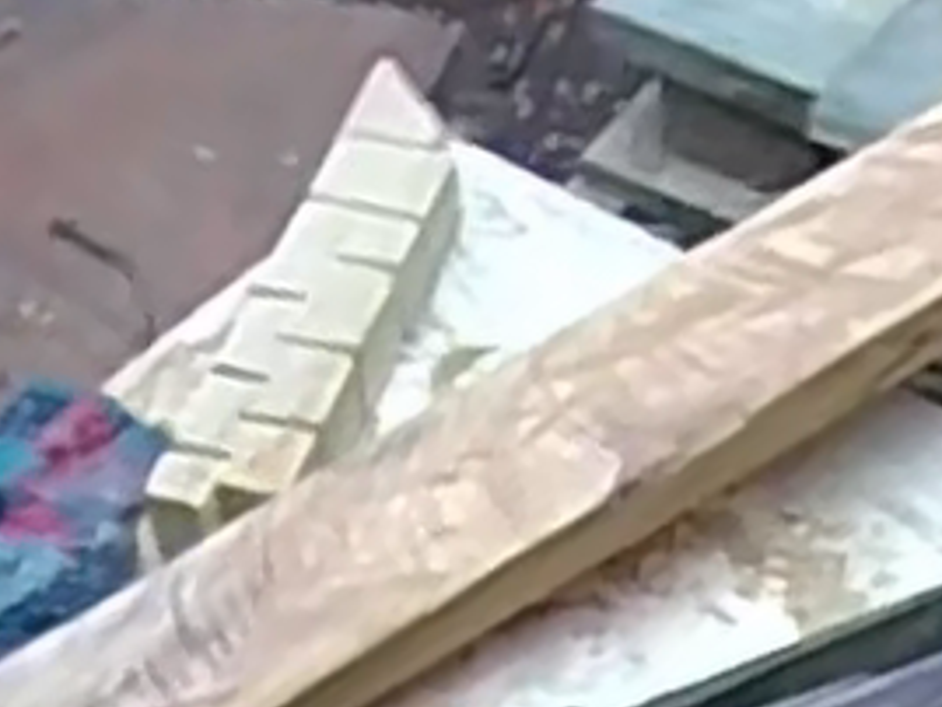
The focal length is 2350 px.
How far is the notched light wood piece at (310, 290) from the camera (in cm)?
62.8
